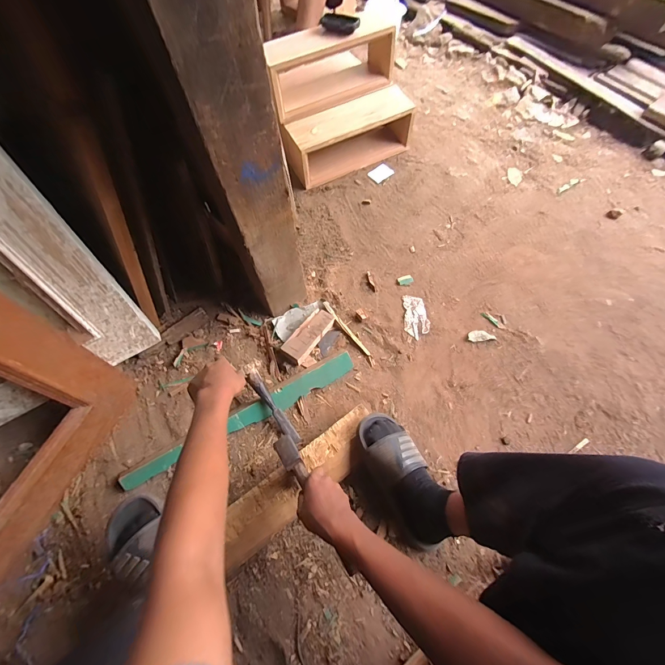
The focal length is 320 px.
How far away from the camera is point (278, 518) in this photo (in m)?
0.612

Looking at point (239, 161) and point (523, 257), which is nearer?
point (239, 161)

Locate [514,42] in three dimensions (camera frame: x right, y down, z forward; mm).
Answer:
(779, -1241, 1393)

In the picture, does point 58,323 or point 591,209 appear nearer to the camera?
point 58,323

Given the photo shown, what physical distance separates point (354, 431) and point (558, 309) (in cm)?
62.8

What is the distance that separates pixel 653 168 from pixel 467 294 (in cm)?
85.1

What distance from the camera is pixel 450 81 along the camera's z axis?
134.9cm

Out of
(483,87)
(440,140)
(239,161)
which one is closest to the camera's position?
(239,161)

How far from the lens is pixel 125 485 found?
655mm

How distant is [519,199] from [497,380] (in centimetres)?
64.8

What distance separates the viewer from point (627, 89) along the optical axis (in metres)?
1.209

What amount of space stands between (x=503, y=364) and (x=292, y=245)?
22.87 inches

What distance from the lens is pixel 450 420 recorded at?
28.83 inches

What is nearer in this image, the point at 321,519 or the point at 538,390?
the point at 321,519

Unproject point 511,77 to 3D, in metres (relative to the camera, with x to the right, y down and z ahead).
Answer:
(0.719, -1.026, 1.309)

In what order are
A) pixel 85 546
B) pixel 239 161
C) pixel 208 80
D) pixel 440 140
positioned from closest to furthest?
pixel 208 80 < pixel 239 161 < pixel 85 546 < pixel 440 140

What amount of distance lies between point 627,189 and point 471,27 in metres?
1.019

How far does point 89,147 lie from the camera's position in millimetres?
508

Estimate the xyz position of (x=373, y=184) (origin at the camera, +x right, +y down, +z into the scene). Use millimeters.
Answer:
(138, -502, 1097)

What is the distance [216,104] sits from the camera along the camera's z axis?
0.400 metres

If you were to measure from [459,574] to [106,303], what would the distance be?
86.2 cm

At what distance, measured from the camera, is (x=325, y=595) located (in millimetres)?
588

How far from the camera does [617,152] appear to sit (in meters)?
1.133
